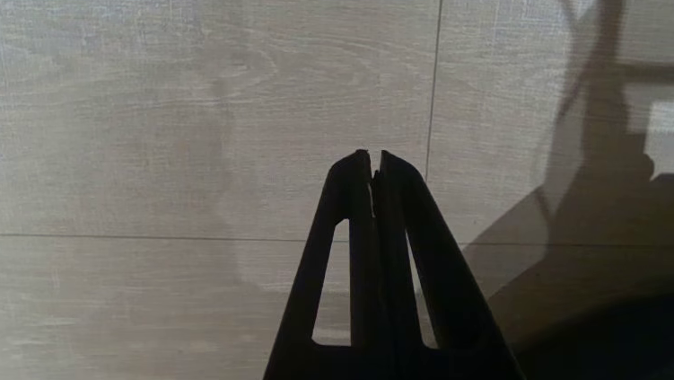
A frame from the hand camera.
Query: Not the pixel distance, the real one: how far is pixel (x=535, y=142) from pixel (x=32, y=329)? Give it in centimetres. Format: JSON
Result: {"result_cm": 45.6}
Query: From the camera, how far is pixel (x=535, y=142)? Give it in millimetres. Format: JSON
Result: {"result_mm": 447}
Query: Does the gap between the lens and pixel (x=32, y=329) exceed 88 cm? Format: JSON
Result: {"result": false}
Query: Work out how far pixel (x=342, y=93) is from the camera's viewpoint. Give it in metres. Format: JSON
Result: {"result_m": 0.431}
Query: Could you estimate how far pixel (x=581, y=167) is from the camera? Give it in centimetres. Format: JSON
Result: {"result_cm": 45.5}
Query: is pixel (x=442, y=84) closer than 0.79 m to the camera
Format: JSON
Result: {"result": true}
